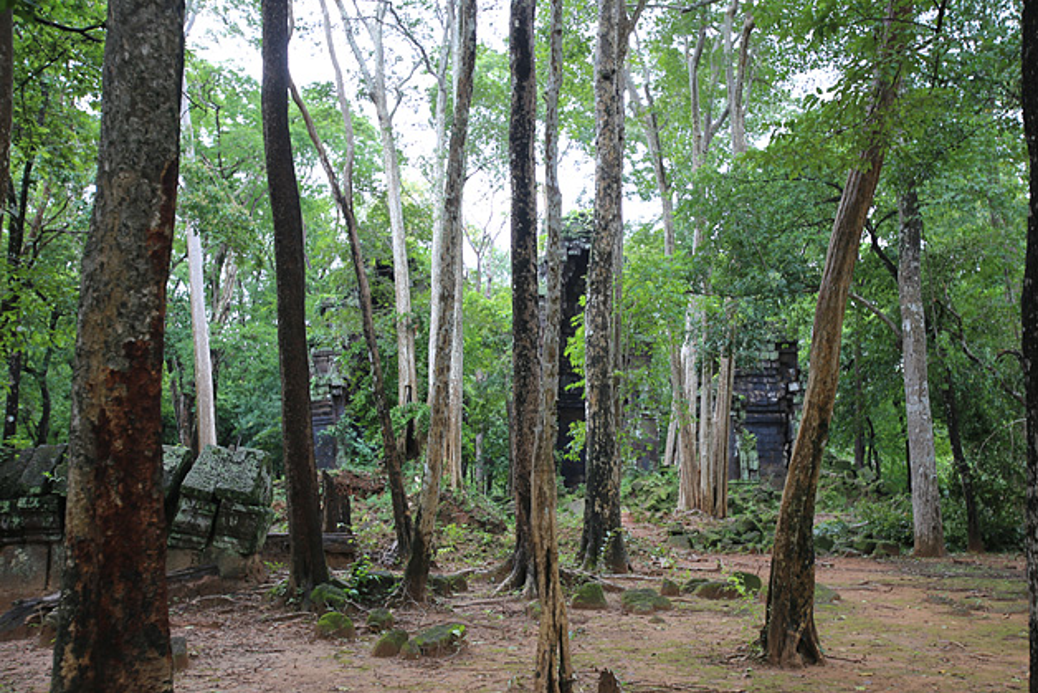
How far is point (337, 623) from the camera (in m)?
6.719
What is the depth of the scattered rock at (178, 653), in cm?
558.4
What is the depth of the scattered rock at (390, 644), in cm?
605.1
